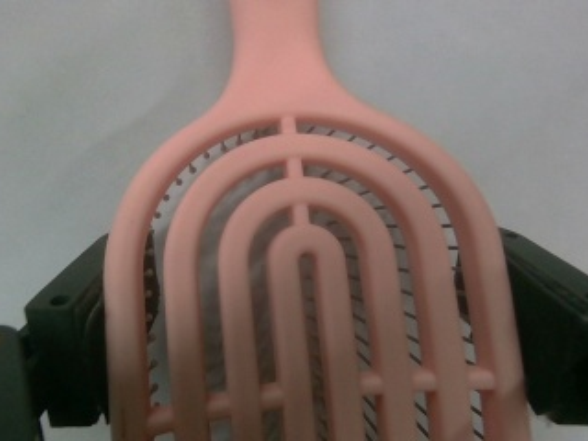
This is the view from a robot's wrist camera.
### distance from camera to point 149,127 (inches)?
The camera is separated from point 149,127 by 4 in.

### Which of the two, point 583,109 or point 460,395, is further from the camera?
Of the two, point 583,109 and point 460,395, the farther is point 583,109.

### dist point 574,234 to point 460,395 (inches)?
Straight-line distance, point 574,234 to point 460,395: 3 in.

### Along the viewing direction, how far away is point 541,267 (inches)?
Looking through the camera, point 541,267 is about 3 in away.

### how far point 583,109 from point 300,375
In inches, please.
Going straight from point 583,109 to point 300,375 covers 5 in.

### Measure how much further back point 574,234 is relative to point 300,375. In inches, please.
The distance from the camera to point 574,234 exceeds that to point 300,375 by 2 in.

